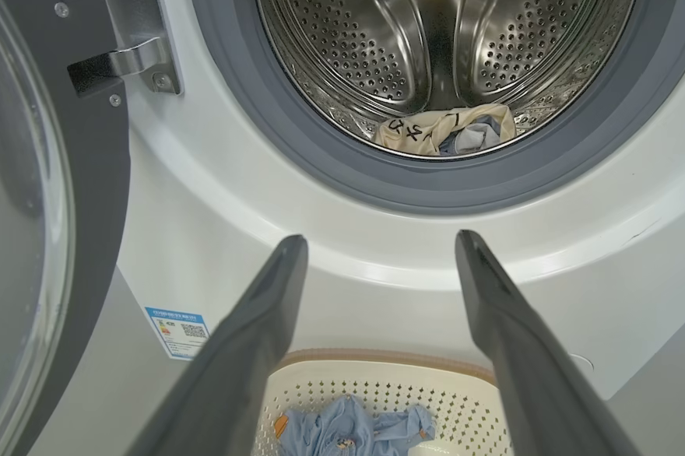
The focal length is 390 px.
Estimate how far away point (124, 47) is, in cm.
21.9
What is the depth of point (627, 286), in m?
0.337
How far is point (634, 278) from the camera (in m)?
0.329
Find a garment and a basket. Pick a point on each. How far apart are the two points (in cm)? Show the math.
Garment: at (335, 436), depth ≈ 36.5 cm
Basket: at (395, 386), depth ≈ 39.0 cm
Gap across the image ≈ 6.8 cm
Depth gap = 39.0 − 36.5 = 2.5 cm
Straight-line distance = √(gap across the image² + depth gap²) = √(6.8² + 2.5²) = 7.2 cm
